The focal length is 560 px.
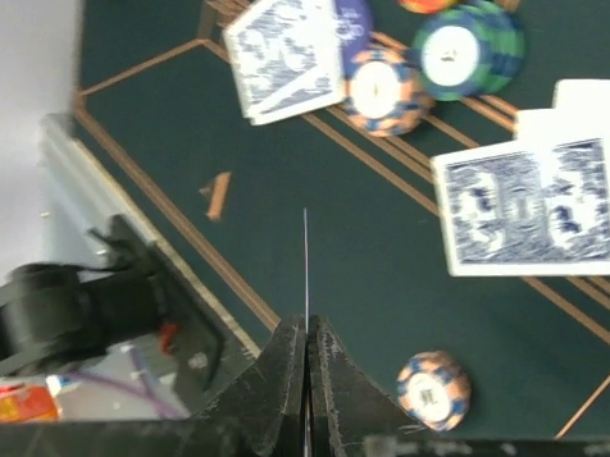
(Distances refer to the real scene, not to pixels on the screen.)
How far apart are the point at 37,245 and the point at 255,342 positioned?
1.547 ft

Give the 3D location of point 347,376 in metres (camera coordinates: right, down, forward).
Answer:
(0.008, 0.027, 0.098)

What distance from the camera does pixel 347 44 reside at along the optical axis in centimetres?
31.5

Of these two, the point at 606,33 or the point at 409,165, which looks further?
the point at 409,165

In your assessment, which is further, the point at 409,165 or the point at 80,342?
the point at 80,342

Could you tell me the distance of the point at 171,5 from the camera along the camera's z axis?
44.5cm

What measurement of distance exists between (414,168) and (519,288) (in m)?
0.084

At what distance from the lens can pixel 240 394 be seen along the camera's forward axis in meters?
0.090

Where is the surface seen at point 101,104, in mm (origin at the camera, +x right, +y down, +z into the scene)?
(-202, -123, 564)

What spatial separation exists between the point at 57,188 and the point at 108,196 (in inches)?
5.41

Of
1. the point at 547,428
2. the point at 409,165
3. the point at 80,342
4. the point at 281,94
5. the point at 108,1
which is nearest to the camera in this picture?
the point at 547,428

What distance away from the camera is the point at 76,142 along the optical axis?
629mm

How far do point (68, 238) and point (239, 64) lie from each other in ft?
1.316

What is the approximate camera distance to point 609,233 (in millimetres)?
232

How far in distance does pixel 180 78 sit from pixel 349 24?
18.8cm

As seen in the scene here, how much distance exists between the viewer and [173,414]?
1.824ft

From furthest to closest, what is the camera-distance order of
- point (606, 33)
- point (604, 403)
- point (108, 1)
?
point (108, 1)
point (604, 403)
point (606, 33)

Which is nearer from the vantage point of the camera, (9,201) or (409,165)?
(409,165)

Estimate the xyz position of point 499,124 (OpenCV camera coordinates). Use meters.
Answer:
(0.091, -0.048, 0.262)

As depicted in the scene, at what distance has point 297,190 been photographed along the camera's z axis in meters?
0.372

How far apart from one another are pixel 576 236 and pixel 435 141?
0.084 metres

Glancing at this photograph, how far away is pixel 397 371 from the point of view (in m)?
0.332

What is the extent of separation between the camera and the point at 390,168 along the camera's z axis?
1.026ft
